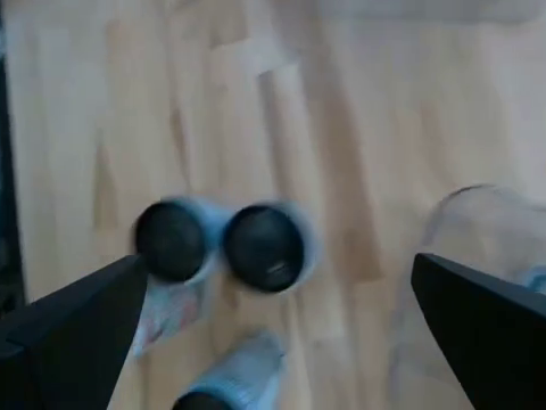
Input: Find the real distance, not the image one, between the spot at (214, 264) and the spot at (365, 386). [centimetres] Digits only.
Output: 21.2
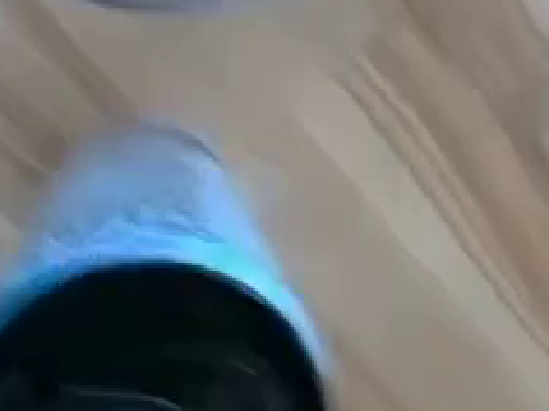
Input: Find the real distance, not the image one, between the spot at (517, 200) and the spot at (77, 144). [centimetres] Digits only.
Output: 14.5
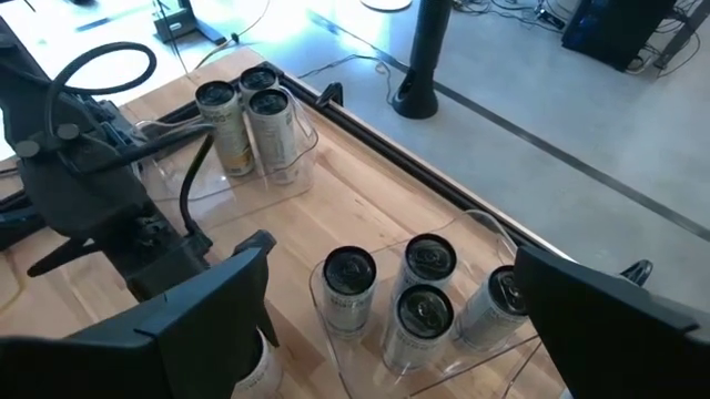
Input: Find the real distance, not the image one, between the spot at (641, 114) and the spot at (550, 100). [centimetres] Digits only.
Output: 52.8
